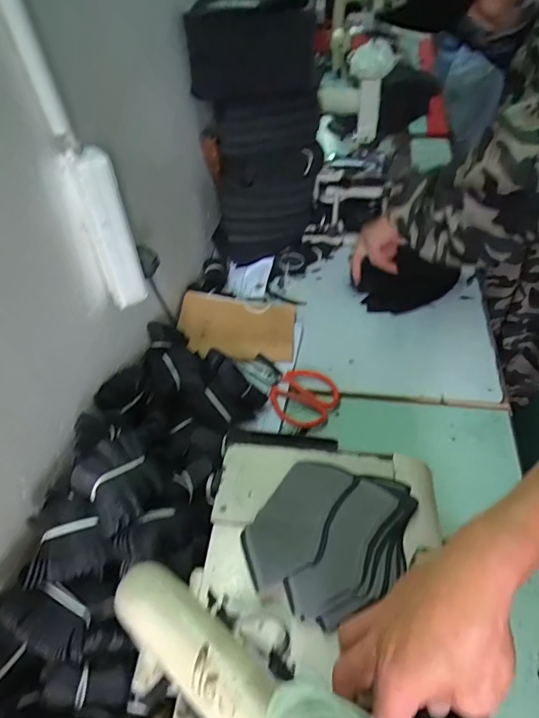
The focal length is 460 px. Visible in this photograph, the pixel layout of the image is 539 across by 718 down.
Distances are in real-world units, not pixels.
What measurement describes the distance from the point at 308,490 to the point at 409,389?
12.59 inches

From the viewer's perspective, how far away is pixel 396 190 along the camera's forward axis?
716 millimetres

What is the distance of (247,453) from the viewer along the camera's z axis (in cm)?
49.5

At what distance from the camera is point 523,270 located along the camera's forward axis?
79.0 centimetres

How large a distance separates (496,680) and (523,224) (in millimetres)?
579

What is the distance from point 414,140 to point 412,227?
690mm

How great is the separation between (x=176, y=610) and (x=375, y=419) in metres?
0.447

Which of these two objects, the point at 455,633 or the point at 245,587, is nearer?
the point at 455,633

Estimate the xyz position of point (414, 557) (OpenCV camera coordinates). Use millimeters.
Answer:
(128, 176, 410)

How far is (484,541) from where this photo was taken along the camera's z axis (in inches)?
10.40

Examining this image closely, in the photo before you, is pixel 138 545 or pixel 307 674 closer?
pixel 307 674

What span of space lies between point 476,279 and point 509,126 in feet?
1.041

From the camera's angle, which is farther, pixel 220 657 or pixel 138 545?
pixel 138 545

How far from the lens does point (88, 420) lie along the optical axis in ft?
1.705

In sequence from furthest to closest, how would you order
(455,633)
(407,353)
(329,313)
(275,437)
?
1. (329,313)
2. (407,353)
3. (275,437)
4. (455,633)

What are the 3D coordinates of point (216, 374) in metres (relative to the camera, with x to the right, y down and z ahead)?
(-0.077, 0.022, 0.674)

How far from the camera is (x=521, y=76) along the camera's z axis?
0.675 metres

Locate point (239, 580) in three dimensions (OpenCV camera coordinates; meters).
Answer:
(-0.027, 0.196, 0.410)

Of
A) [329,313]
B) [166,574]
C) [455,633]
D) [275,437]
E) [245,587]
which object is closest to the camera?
[455,633]

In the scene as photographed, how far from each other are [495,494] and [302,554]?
0.337 meters

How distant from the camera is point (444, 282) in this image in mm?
841

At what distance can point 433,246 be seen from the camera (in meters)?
0.691

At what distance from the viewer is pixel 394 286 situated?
2.768ft
